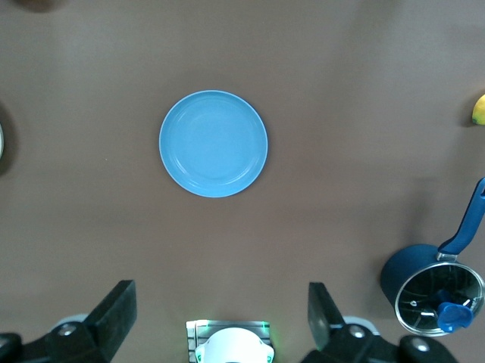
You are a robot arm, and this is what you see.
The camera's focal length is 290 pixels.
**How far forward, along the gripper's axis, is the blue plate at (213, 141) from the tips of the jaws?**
The along-axis distance from the fingertips to the blue plate at (213, 141) works out to 40.7 cm.

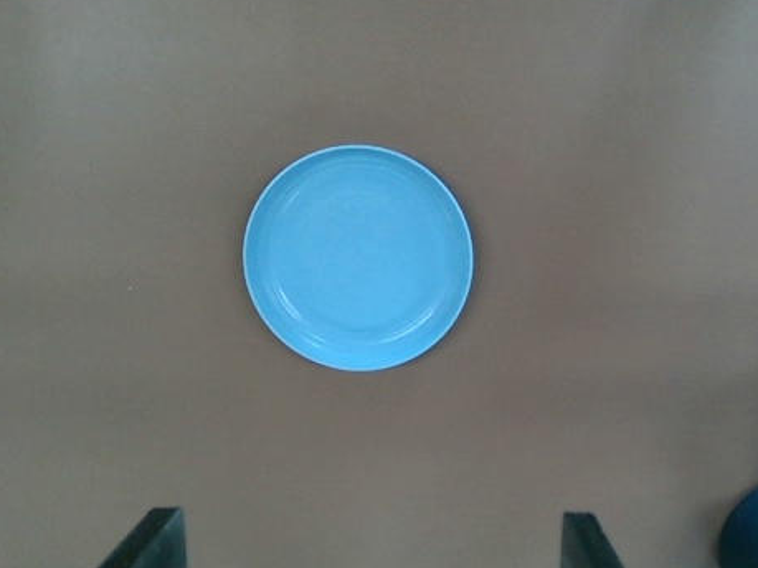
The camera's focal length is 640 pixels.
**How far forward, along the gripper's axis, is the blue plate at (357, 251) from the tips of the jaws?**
The along-axis distance from the fingertips to the blue plate at (357, 251) works out to 41.9 cm.

